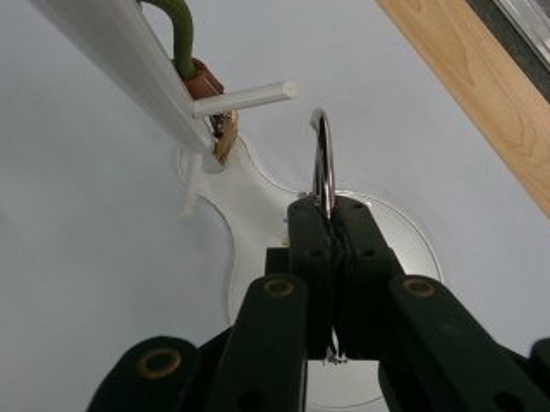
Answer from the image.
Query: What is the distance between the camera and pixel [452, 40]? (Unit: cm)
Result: Roughly 33.2cm.
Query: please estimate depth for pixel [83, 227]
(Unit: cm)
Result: Close to 30.3cm.
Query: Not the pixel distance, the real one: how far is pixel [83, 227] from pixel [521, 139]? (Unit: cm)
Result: That's roughly 38.6cm.
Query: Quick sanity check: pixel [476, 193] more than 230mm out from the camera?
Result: Yes.
